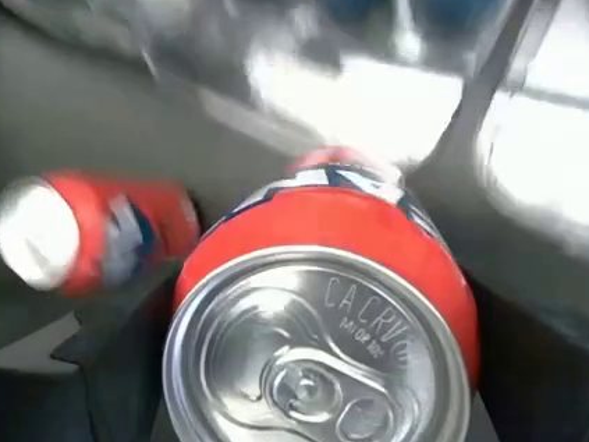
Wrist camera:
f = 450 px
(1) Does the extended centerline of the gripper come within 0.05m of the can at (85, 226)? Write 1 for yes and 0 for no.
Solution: 0
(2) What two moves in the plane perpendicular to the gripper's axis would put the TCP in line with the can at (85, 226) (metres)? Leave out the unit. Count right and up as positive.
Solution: (-0.113, -0.045)
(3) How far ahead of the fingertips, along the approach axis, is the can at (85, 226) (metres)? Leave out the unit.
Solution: 0.124
